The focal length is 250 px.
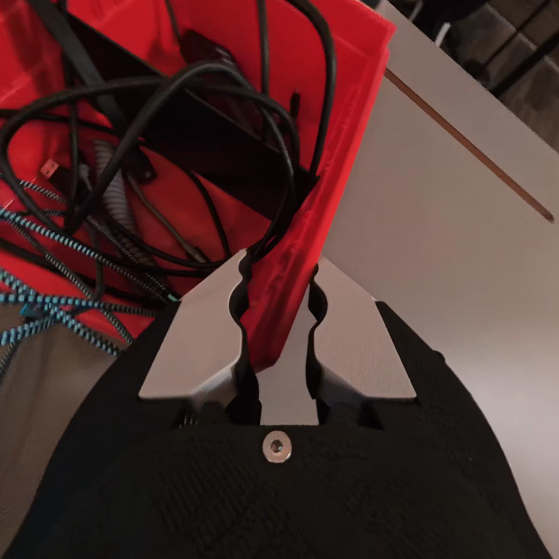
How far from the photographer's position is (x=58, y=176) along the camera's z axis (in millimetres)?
178

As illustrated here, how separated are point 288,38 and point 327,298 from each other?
9.88 inches

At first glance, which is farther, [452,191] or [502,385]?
[452,191]

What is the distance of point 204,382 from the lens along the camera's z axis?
6.7 cm

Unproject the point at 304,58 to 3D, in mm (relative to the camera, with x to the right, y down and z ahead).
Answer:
(22, -201, 223)

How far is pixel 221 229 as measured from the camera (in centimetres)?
20.8

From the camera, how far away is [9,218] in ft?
0.419

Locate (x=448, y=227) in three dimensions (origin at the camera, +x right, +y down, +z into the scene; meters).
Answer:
(0.206, -0.063, 0.304)

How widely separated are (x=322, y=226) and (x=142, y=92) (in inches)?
5.94

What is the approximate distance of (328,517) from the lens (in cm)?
4.2

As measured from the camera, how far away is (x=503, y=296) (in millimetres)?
296

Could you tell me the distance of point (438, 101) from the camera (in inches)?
14.76

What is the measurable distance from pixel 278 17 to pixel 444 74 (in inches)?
13.96

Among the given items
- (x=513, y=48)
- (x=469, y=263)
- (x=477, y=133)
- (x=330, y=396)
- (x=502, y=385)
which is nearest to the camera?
(x=330, y=396)

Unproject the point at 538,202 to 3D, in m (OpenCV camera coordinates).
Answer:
(0.389, -0.116, 0.373)

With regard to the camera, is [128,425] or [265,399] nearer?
[128,425]

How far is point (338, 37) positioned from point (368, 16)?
0.025 metres

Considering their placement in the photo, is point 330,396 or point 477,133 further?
point 477,133

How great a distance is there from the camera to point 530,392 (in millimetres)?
266

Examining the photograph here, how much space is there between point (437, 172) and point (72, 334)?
0.421 meters

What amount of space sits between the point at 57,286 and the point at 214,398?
0.122 m

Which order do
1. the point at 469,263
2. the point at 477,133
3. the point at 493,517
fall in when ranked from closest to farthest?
the point at 493,517, the point at 469,263, the point at 477,133

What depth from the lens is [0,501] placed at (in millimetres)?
140
